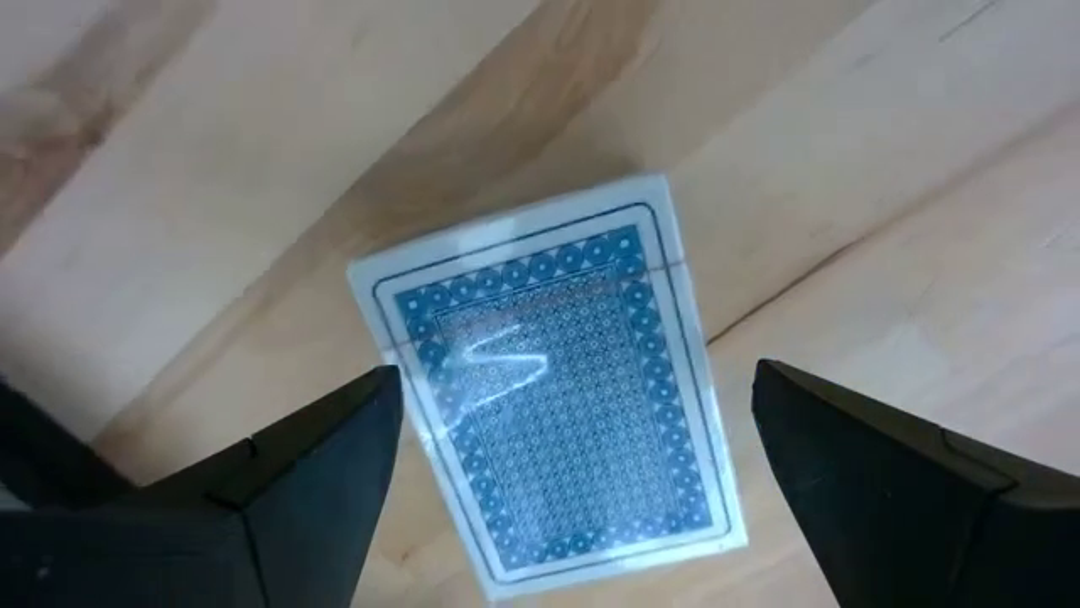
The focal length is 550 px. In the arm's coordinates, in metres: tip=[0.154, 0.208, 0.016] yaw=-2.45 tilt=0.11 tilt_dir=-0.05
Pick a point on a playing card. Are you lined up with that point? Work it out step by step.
Playing card: at (549, 401)
Where the gripper would land: (591, 372)
Offset right in the image ≈ -0.009 m
Offset up in the image ≈ -0.008 m
Image right, in the arm's axes = (cos(yaw), sin(yaw)) = (cos(-2.45), sin(-2.45)) = (-0.770, -0.638)
Image up, in the arm's axes = (-sin(yaw), cos(yaw)) = (0.638, -0.770)
Move = offset right * image right + offset up * image up = -0.009 * (-0.770, -0.638) + (-0.008) * (0.638, -0.770) = (0.002, 0.012) m
New position = tip + move = (0.154, 0.208) + (0.002, 0.012) = (0.156, 0.220) m
Distance to move = sqrt(0.002^2 + 0.012^2) = 0.012 m
Lined up (within 0.02 m)? 0.012 < 0.02, so yes
